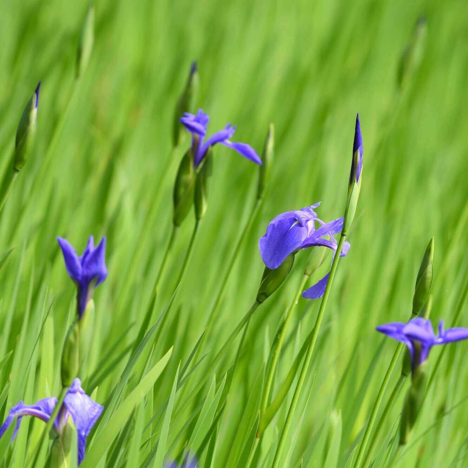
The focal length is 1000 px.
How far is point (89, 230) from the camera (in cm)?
127.8
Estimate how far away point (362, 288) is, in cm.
131.3
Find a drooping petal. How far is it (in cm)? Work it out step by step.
Location: (281, 239)
Endpoints: (264, 263), (297, 211)
Span in the image = √((297 - 264)² + (263 - 211)²) = 62 px
Physical span ≈ 4.9 cm
Depth = focal length · physical span / span in the image = 1000 · 4.9 / 62 = 79.0 cm
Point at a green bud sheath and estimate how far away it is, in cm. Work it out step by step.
Location: (26, 131)
Endpoints: (17, 171), (39, 83)
Span in the image = √((39 - 17)² + (171 - 83)²) = 91 px
Physical span ≈ 8.0 cm
Depth = focal length · physical span / span in the image = 1000 · 8.0 / 91 = 87.9 cm
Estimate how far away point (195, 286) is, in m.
1.299
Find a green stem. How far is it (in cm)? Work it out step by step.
Location: (308, 355)
Endpoints: (274, 466), (344, 232)
Span in the image = √((344 - 274)² + (466 - 232)²) = 244 px
Physical span ≈ 18.7 cm
Depth = focal length · physical span / span in the image = 1000 · 18.7 / 244 = 76.6 cm
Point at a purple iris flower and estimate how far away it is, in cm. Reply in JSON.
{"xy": [424, 336], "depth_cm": 73.6}
